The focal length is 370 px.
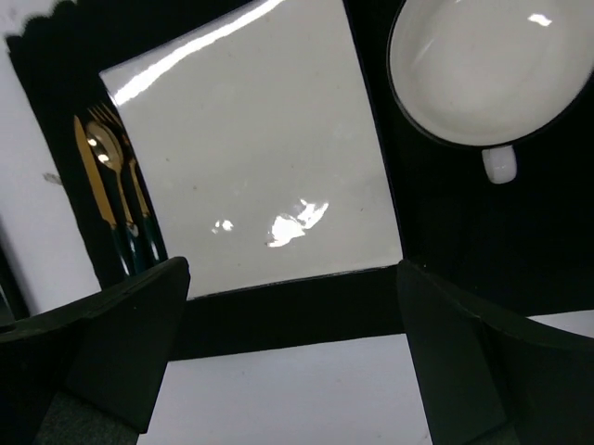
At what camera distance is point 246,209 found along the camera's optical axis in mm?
308

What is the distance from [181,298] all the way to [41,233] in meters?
0.38

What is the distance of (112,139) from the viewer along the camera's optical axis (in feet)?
1.09

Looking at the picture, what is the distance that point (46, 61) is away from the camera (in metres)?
0.35

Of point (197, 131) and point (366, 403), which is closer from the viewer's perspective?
point (197, 131)

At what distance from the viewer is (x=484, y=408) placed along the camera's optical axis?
7.5cm

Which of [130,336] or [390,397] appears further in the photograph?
[390,397]

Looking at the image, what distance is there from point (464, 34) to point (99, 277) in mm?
399

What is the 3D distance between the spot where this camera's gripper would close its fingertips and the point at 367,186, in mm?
136

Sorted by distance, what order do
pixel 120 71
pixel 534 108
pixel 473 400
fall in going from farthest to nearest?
pixel 120 71 > pixel 534 108 > pixel 473 400

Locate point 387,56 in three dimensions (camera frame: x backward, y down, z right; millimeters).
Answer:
(-209, -95, 47)

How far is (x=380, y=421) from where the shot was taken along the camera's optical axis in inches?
12.89

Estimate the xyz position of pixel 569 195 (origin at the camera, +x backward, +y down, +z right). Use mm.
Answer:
(-234, -16, 172)

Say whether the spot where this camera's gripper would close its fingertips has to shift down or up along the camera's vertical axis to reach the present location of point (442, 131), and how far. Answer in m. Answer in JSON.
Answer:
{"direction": "up", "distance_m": 0.071}

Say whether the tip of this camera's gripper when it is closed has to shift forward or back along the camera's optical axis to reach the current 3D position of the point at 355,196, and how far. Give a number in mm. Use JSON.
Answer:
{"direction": "forward", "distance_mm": 123}

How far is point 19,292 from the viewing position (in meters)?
0.45

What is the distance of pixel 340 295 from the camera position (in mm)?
303

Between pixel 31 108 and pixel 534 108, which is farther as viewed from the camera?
pixel 31 108

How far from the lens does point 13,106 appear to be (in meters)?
0.39

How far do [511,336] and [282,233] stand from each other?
0.24 metres

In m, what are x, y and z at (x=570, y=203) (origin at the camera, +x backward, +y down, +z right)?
(-0.235, -0.011, 0.173)

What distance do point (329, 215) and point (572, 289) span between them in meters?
0.17

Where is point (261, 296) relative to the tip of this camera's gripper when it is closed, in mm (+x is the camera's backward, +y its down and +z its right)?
(-179, 50, -34)

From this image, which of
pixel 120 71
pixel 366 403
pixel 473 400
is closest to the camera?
pixel 473 400

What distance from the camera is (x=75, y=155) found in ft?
1.20

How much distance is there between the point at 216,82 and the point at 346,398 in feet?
0.98

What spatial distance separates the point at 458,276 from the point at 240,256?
17.6cm
